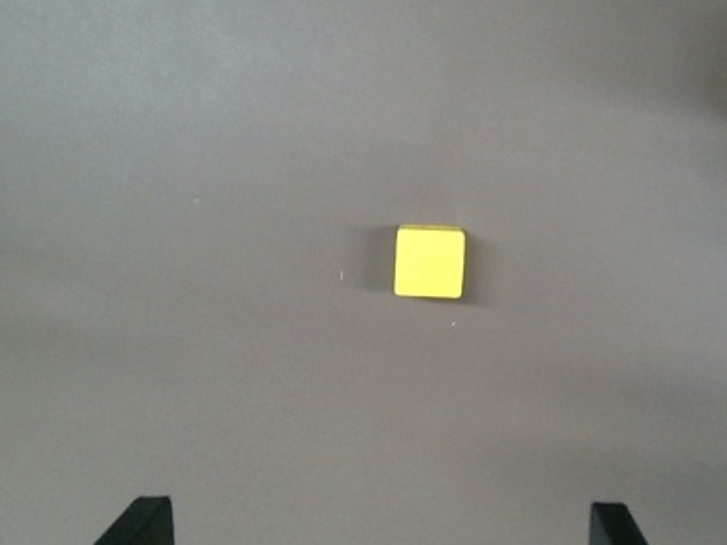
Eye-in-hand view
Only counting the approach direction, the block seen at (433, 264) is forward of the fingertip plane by 0.36 metres.
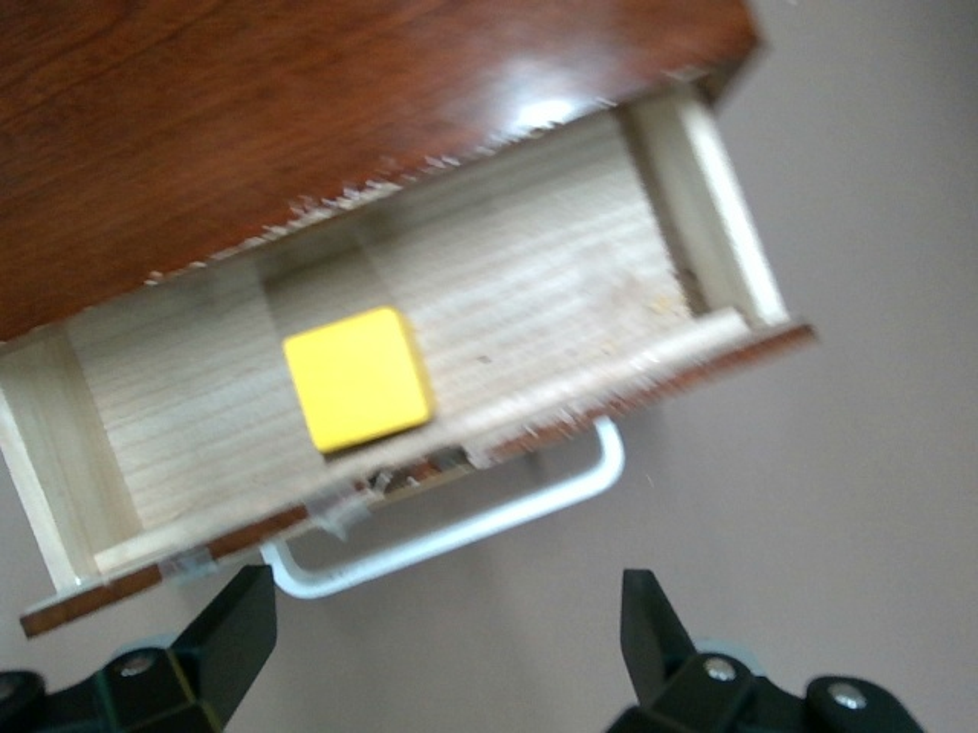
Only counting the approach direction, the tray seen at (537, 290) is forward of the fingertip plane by 0.13 metres.
